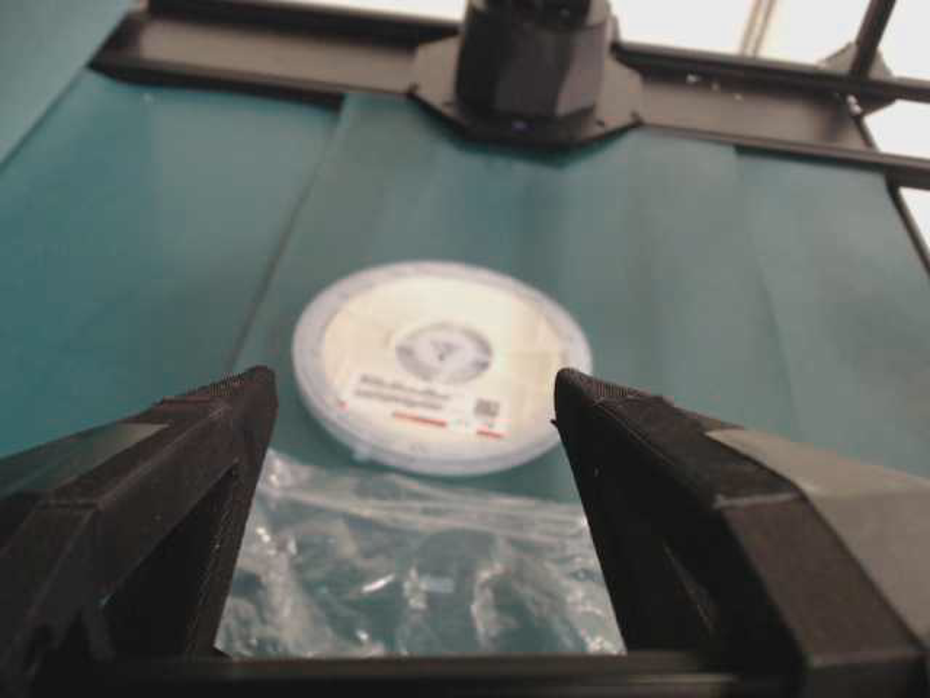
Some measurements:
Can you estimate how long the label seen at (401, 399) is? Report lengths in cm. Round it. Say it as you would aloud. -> nine centimetres
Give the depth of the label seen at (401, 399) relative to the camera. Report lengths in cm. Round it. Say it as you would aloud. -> fifty-one centimetres
